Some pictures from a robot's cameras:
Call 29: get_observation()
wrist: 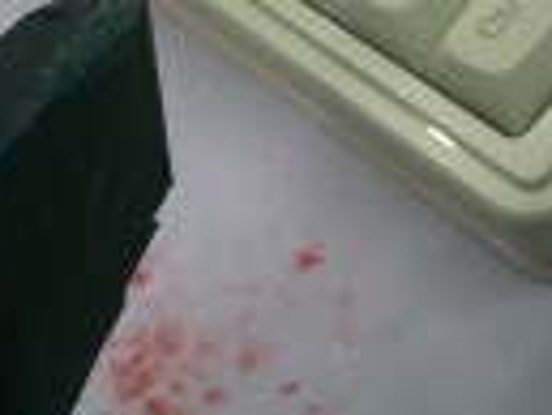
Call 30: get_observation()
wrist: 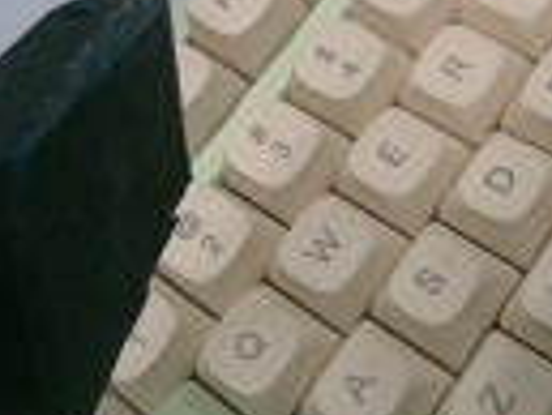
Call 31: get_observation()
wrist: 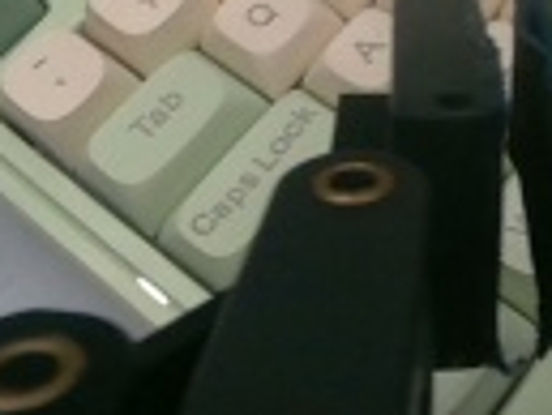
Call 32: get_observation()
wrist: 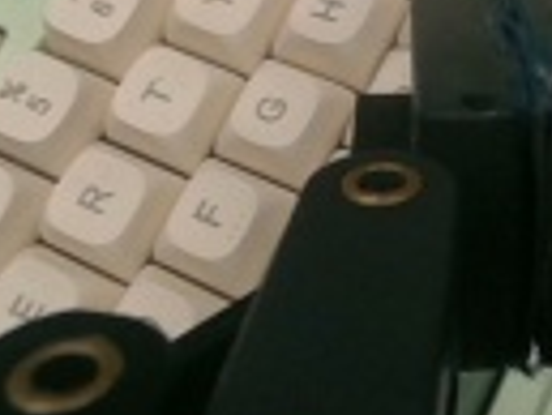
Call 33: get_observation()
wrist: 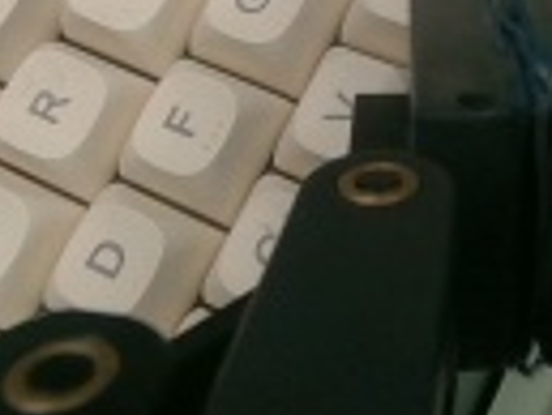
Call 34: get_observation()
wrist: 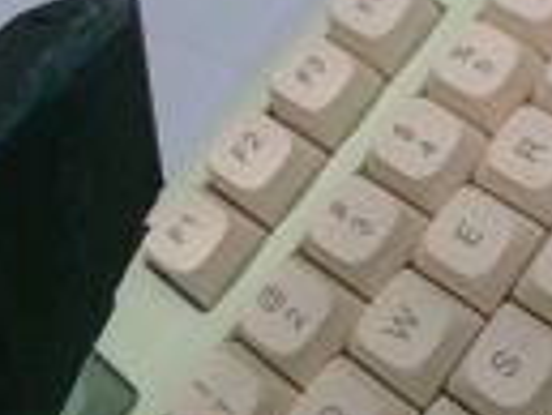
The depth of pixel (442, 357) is 154 mm.
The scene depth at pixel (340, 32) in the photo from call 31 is 152 mm.
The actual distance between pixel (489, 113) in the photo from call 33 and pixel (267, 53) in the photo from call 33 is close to 45 mm.
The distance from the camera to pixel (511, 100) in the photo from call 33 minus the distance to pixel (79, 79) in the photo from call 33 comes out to -44 mm.
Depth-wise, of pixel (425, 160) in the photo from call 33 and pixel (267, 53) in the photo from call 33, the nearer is pixel (425, 160) in the photo from call 33.
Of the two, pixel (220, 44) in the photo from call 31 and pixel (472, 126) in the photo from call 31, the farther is pixel (220, 44) in the photo from call 31.
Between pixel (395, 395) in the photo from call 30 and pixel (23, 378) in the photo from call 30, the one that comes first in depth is pixel (23, 378) in the photo from call 30.
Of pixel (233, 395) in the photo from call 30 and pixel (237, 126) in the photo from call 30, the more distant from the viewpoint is pixel (237, 126) in the photo from call 30.
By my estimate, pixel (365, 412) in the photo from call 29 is 141 mm from the camera.
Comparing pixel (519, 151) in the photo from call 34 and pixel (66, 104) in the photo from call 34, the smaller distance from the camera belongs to pixel (66, 104) in the photo from call 34.
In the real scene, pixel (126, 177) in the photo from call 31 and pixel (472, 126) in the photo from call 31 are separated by 76 mm, point to point.
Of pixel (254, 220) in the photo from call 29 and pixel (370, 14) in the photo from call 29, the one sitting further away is pixel (254, 220) in the photo from call 29.
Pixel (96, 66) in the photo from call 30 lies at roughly 91 mm from the camera.
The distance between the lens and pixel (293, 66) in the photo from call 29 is 146 mm.
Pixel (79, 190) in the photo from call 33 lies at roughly 126 mm from the camera.
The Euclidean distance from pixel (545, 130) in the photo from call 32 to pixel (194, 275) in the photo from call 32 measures 73 mm.
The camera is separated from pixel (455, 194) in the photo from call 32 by 76 mm.
